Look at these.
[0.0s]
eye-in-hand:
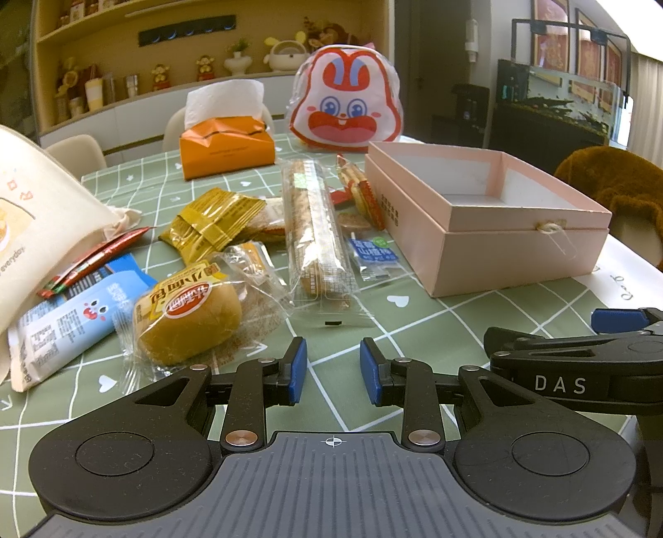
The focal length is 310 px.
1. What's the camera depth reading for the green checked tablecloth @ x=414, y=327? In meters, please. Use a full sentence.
The camera sees the green checked tablecloth @ x=414, y=327 at a depth of 0.19 meters.
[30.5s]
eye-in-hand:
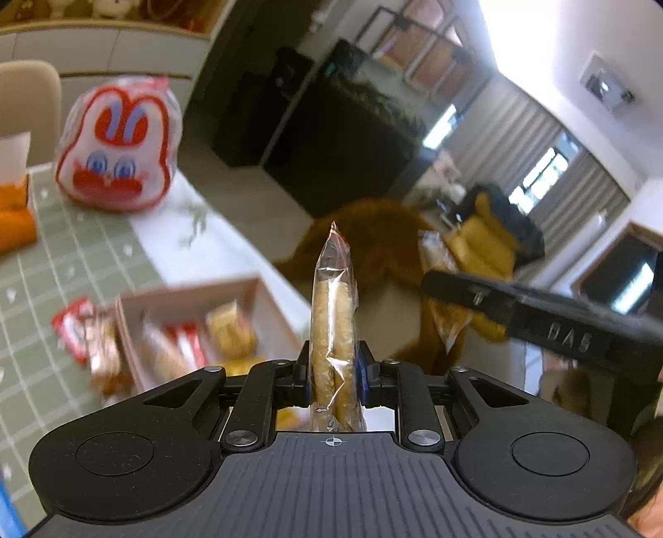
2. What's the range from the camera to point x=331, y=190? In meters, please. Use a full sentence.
The camera sees point x=331, y=190 at a depth of 2.15 meters.
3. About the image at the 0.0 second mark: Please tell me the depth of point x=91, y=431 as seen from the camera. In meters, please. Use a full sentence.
Point x=91, y=431 sits 0.05 meters from the camera.
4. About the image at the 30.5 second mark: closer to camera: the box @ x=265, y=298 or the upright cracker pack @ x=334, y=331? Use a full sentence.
Comparing how far the box @ x=265, y=298 and the upright cracker pack @ x=334, y=331 are from the camera, the nearer is the upright cracker pack.
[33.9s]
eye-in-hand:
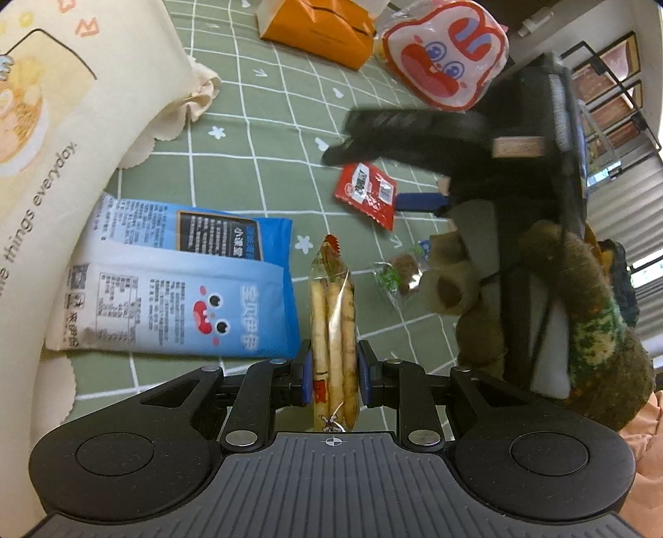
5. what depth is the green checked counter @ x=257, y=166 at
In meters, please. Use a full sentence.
The distance between the lens and the green checked counter @ x=257, y=166 is 0.22 meters.
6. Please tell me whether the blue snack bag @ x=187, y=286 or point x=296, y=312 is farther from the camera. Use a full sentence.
Between the blue snack bag @ x=187, y=286 and point x=296, y=312, the one lying at greater depth is point x=296, y=312.
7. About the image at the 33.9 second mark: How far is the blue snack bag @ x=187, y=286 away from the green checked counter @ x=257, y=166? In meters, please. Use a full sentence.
Measured in 3D, the distance from the blue snack bag @ x=187, y=286 to the green checked counter @ x=257, y=166 is 0.11 meters.
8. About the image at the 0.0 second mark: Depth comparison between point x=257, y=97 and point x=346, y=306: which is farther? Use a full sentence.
For point x=257, y=97 versus point x=346, y=306, the deeper object is point x=257, y=97.
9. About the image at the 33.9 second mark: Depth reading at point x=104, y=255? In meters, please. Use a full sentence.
The distance between the lens and point x=104, y=255 is 0.13 meters.
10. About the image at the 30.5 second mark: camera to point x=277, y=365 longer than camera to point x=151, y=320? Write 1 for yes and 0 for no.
0
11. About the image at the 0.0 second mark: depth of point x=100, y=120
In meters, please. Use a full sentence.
The distance between the lens and point x=100, y=120 is 0.91 meters.
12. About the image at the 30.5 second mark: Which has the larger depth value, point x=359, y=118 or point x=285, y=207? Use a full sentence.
Comparing point x=285, y=207 and point x=359, y=118, the more distant object is point x=285, y=207.
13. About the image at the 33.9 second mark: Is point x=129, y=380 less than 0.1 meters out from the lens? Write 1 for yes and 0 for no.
0
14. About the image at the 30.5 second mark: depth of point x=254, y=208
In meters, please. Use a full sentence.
Relative to the camera, point x=254, y=208 sits at a depth of 2.05 meters.
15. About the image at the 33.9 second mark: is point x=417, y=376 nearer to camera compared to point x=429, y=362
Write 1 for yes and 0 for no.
1
